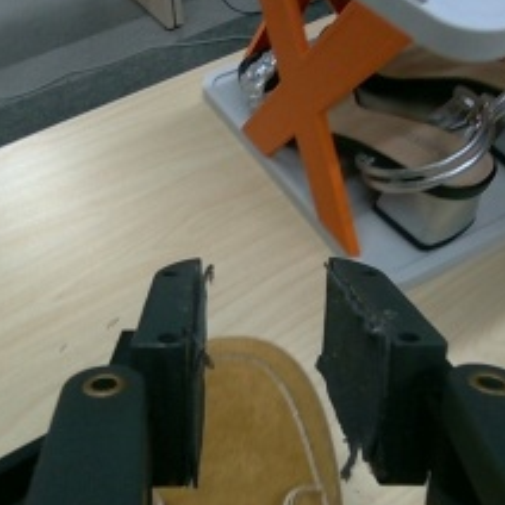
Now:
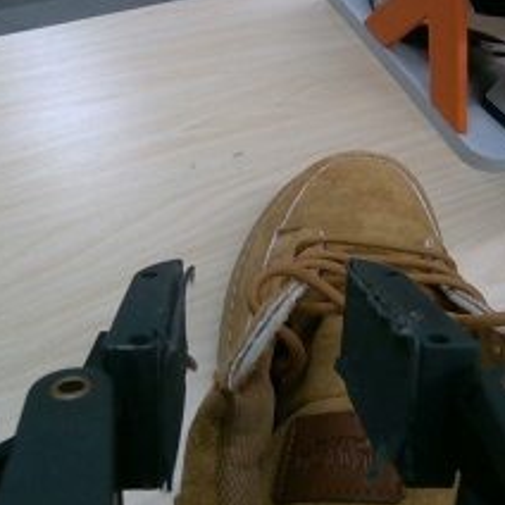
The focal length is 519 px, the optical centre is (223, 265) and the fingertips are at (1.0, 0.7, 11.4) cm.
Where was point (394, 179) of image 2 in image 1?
[259, 388]
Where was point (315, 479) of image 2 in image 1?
out of view
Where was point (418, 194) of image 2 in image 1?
[287, 398]
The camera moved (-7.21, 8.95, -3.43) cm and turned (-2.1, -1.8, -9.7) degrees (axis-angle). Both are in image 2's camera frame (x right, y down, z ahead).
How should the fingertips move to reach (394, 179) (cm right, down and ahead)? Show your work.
Match in image 1: (259, 388)
Lens distortion: small
With the camera's turn undone = (259, 388) rotated by (2.1, 1.8, 9.7) degrees = (255, 374)
Disparity in y = 374 - 179 = 195 px
Pixels from centre = 374 - 265 = 109 px
Depth = (focal length * move down - pixels from centre * move ahead) / disparity = (519 * 8.95 - 109 * (-3.43)) / 195 = (4645.05 - (-373.87)) / 195 = 5018.92 / 195 = 25.7 cm
Right of the camera = (x - centre x) * depth / focal length = (394 - 223) * 25.7 / 519 = 8.5 cm
Down from the camera = (y - centre y) * depth / focal length = (179 - 265) * 25.7 / 519 = -4.3 cm
From the fingertips = (right, down, depth) - fingertips = (8.5, -4.3, 25.7) - (1.0, 0.7, 11.4) = (7.5, -5.0, 14.3) cm
Between the fingers? no
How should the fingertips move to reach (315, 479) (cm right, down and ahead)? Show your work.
Match in image 1: out of view, so can't triangulate
Estimated depth: about 15.3 cm
Right of the camera = (x - centre x) * depth / focal length = (315 - 223) * 15.3 / 519 = 2.7 cm
Down from the camera = (y - centre y) * depth / focal length = (479 - 265) * 15.3 / 519 = 6.3 cm
From the fingertips = (right, down, depth) - fingertips = (2.7, 6.3, 15.3) - (1.0, 0.7, 11.4) = (1.7, 5.6, 3.9) cm
Between the fingers? no
